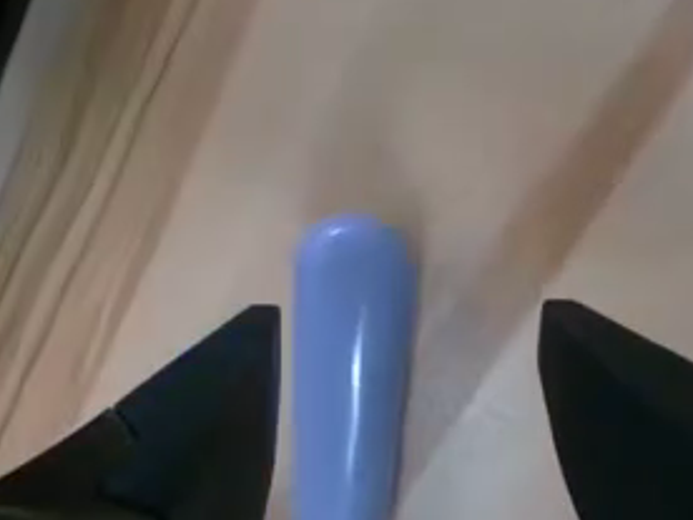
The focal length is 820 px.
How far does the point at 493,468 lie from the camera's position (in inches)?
4.99

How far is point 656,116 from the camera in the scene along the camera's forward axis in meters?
0.106

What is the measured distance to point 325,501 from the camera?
0.130m

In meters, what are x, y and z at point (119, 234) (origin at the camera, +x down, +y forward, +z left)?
(-0.004, 0.128, 0.036)

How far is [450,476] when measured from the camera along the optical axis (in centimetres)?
12.9

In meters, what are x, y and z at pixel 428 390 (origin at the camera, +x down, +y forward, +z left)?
(0.020, 0.125, -0.012)

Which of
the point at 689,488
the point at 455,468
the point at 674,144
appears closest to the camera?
the point at 689,488

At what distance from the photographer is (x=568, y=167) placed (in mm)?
110

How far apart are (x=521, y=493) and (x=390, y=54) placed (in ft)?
0.227

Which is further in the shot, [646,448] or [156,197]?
[156,197]

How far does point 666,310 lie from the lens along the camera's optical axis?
4.47 inches

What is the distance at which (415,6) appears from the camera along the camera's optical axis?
10.8 centimetres

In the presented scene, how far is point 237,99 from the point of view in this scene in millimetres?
117

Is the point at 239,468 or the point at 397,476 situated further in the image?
the point at 397,476

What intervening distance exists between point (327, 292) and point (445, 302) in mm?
17

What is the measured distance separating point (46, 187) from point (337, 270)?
49 mm

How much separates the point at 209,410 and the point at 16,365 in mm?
80

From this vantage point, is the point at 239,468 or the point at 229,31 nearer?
the point at 239,468

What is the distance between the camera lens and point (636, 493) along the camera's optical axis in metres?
0.081

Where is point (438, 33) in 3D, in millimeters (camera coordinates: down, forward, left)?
(-31, 108, -12)

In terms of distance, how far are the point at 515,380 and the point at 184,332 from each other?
5.2 centimetres

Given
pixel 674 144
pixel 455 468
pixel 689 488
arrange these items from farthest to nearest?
pixel 455 468
pixel 674 144
pixel 689 488

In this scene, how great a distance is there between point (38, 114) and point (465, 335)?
7.3cm
